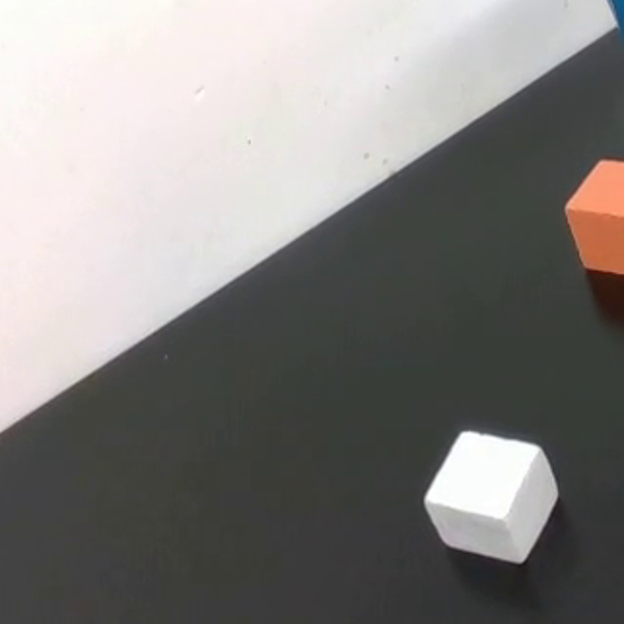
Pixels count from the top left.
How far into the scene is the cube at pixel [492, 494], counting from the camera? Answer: 40.8 centimeters
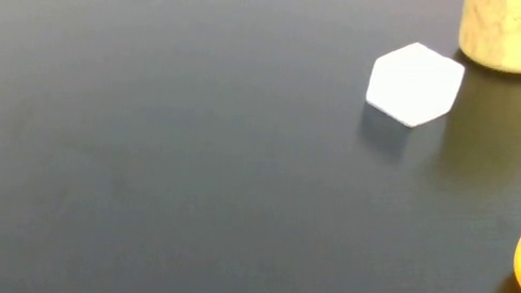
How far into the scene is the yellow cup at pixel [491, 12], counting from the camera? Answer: 38.5 centimeters
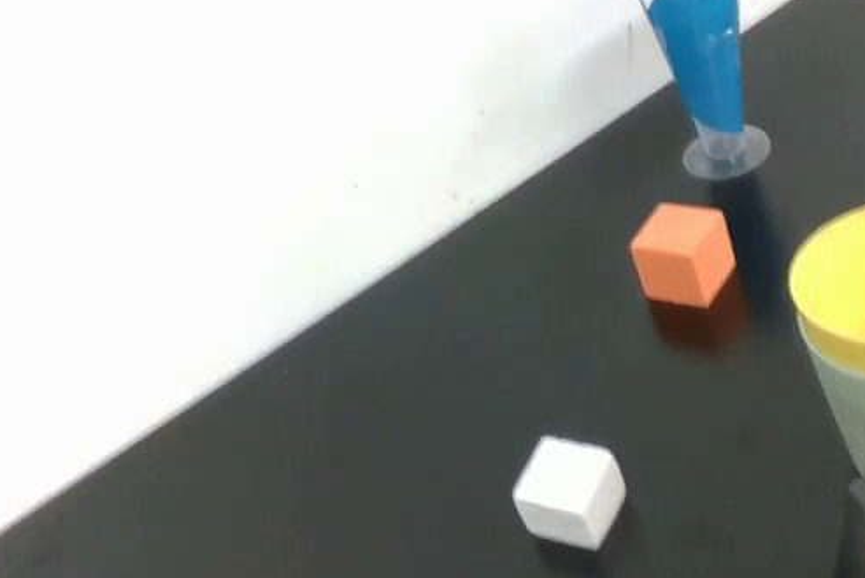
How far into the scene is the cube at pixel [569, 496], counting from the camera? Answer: 43.6 centimeters
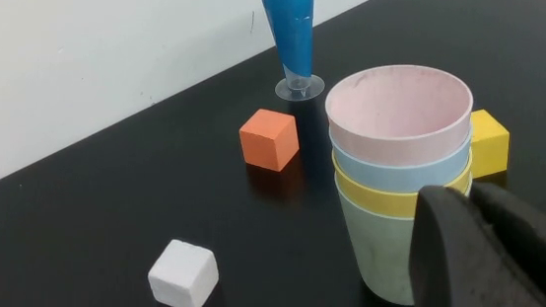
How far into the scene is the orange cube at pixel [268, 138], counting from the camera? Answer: 49.4 centimeters
